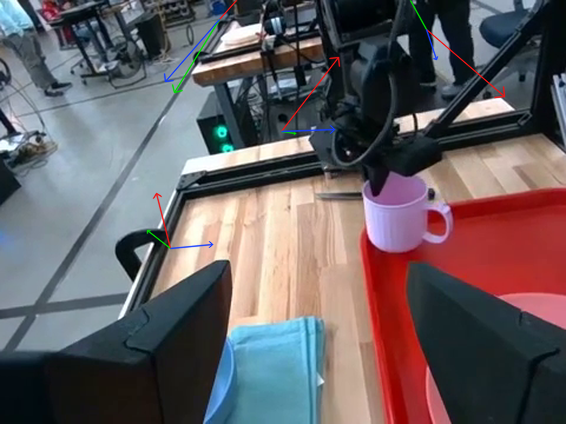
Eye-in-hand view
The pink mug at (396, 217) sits 0.426 m from the gripper's fingertips.
